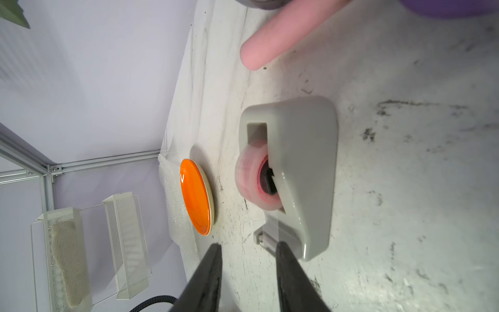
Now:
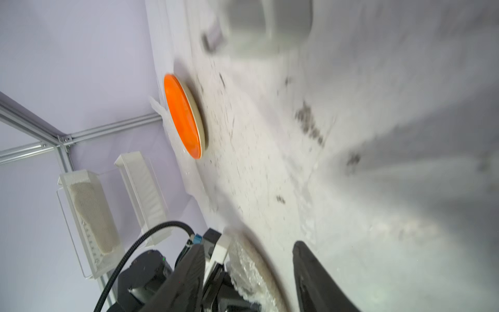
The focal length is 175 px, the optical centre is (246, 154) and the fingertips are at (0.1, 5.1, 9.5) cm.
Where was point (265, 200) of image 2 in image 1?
[267, 308]
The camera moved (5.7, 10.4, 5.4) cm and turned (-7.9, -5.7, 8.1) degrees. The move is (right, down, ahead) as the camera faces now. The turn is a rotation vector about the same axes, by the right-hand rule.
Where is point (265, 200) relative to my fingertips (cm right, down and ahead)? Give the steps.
In image 1: (267, 308)
Lens distortion: small, but non-square pixels can throw off triangulation
Estimated depth ≈ 20.2 cm
Right of the camera ≈ 2.2 cm
Down from the camera ≈ 5.0 cm
From the fingertips = (right, down, depth) − fingertips = (2.2, 5.0, 20.2) − (0.1, 5.1, 9.5) = (2.1, -0.1, 10.7) cm
Would closing now pinch that exact spot? no
